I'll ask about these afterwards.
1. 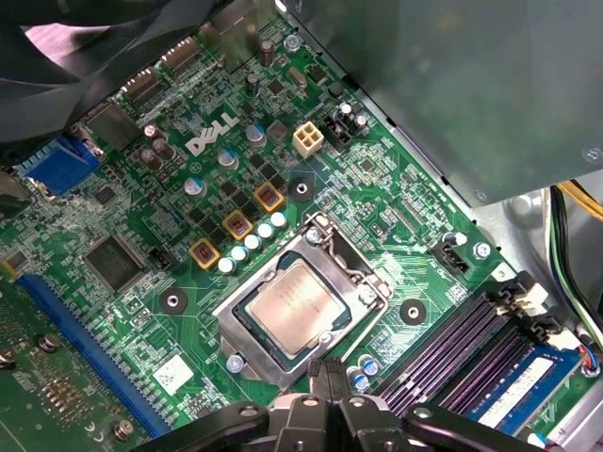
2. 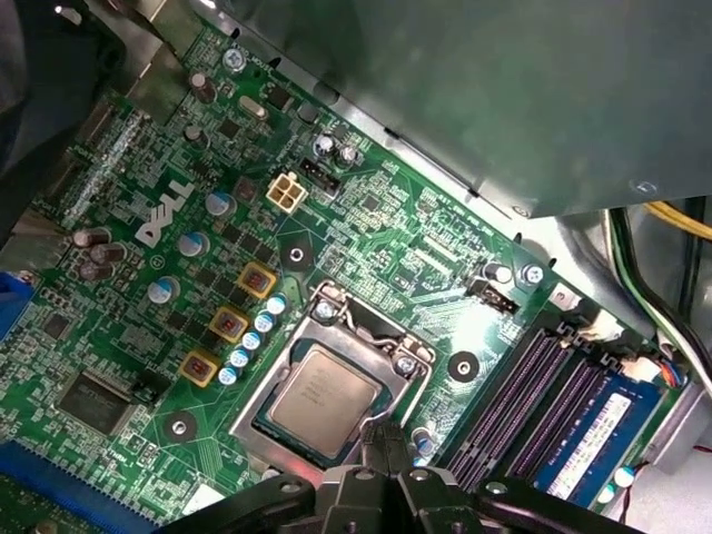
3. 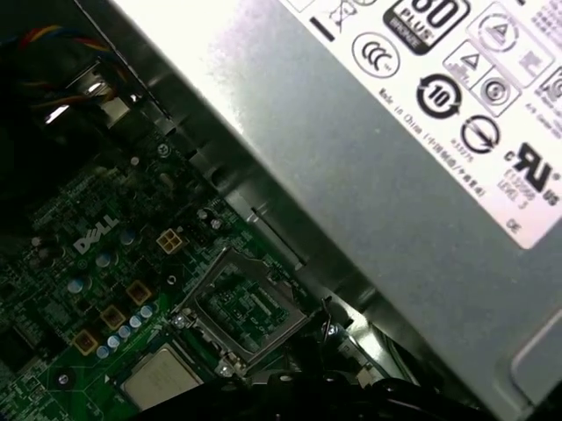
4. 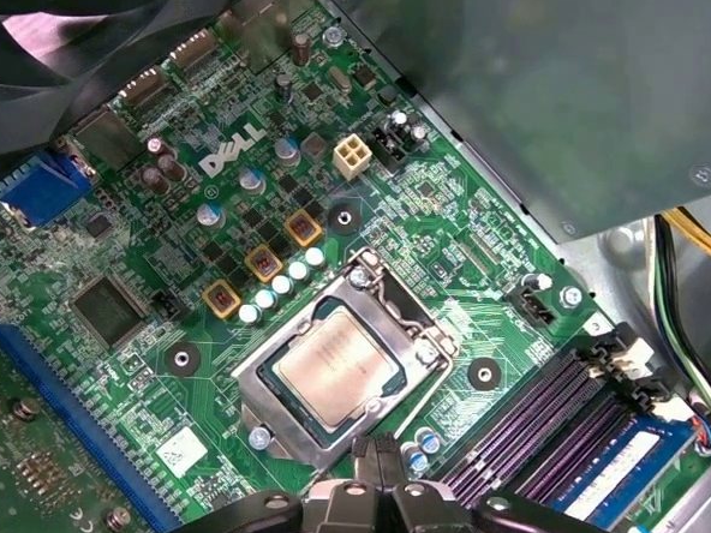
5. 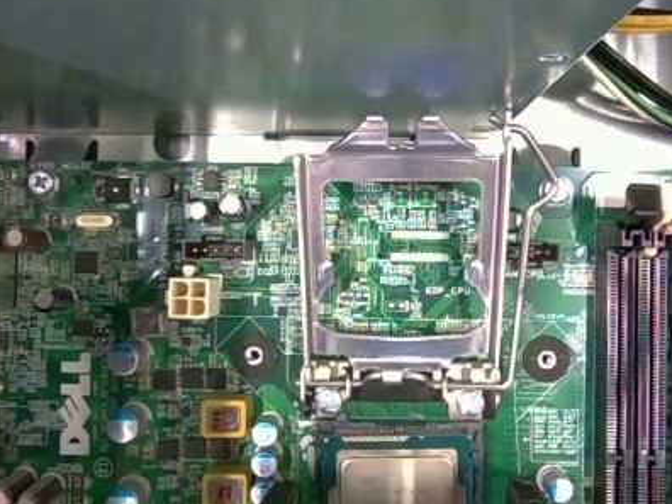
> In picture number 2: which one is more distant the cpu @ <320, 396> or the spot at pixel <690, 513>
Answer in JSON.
{"answer": "spot at pixel <690, 513>"}
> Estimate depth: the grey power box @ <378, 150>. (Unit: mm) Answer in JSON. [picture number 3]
{"answer_mm": 50}
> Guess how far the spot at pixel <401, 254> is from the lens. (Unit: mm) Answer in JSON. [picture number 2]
{"answer_mm": 162}
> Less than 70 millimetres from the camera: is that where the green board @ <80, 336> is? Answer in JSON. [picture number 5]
{"answer": false}
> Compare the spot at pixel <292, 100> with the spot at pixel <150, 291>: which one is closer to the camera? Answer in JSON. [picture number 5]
{"answer": "spot at pixel <292, 100>"}
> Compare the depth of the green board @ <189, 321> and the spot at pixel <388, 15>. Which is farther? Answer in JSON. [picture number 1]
{"answer": "green board @ <189, 321>"}
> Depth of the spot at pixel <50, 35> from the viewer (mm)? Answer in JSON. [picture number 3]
{"answer_mm": 110}
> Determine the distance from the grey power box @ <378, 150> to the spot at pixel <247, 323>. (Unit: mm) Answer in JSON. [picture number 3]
{"answer_mm": 155}
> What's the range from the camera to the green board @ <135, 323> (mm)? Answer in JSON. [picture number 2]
{"answer_mm": 155}
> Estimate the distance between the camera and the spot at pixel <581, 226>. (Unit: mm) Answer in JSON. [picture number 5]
{"answer_mm": 172}
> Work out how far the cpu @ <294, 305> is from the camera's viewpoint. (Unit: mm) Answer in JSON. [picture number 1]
{"answer_mm": 159}
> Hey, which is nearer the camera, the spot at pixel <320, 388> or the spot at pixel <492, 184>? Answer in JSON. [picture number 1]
{"answer": "spot at pixel <320, 388>"}
